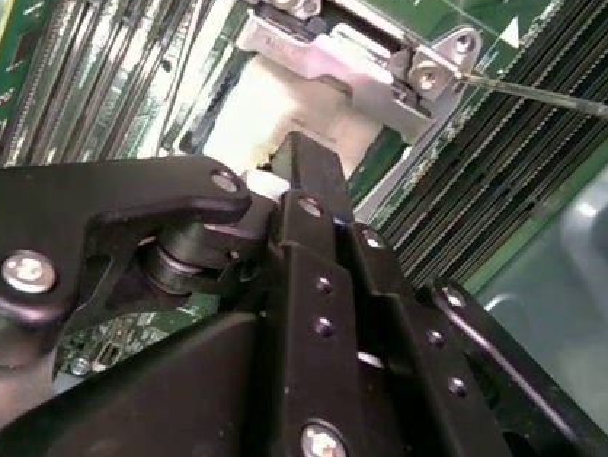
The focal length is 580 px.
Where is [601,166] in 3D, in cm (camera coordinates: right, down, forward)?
(9.3, -2.0, 18.7)

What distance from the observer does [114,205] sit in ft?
0.290

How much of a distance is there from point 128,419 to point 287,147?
0.103 meters

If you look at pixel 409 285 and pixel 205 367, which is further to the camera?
pixel 409 285

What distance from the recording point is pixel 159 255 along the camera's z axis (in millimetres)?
106

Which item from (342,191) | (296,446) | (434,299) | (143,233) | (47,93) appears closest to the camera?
(296,446)

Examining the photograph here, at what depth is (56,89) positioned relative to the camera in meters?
0.163

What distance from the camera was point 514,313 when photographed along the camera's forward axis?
0.647ft

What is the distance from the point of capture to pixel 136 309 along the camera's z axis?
0.102 metres

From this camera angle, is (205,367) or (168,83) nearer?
(205,367)

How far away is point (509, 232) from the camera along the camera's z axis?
198 mm

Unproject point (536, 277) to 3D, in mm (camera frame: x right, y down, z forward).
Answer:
(76, 16, 195)

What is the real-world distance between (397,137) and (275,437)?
0.129 m

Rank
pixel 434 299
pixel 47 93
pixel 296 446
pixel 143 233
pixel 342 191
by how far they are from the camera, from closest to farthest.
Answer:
pixel 296 446 → pixel 143 233 → pixel 434 299 → pixel 342 191 → pixel 47 93

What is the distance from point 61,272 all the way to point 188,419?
2.4cm

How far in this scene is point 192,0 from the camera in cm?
15.3

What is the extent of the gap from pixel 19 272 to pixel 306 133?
0.112 m

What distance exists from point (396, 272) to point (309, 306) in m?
0.037

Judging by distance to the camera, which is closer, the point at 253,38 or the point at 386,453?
the point at 386,453

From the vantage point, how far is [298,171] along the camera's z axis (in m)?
0.139

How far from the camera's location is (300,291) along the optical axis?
0.088 meters

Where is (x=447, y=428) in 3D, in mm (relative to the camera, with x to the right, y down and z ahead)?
(18, 26, 77)

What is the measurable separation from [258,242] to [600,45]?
0.117 m
